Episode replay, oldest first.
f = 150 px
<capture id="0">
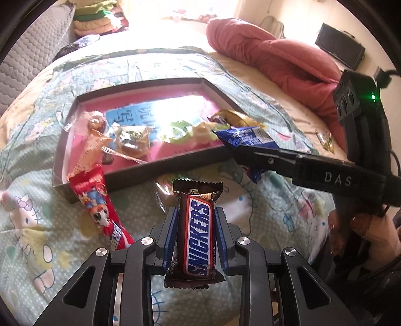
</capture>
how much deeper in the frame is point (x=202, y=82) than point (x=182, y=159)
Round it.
0.16 metres.
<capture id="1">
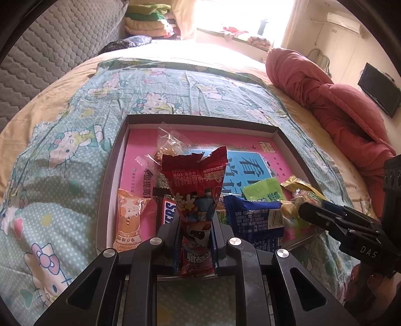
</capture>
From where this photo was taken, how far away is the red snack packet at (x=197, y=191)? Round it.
0.07 metres.
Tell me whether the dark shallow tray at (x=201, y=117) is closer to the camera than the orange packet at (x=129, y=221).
Nope.
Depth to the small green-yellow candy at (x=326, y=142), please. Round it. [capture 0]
0.34 metres.
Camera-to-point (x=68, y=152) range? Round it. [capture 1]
0.17 metres.
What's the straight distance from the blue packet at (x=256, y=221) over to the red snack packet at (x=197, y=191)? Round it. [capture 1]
0.10 metres.
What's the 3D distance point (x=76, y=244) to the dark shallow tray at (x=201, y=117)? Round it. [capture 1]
0.26 metres.
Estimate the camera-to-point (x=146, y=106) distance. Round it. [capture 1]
0.29 metres.
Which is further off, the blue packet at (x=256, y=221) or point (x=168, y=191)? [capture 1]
Point (x=168, y=191).
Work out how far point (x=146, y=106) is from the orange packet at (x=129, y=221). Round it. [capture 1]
0.25 metres.
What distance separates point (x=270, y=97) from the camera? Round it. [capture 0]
0.40 metres.
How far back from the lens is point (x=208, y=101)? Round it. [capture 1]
0.35 metres.
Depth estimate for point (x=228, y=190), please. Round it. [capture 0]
0.19 metres.
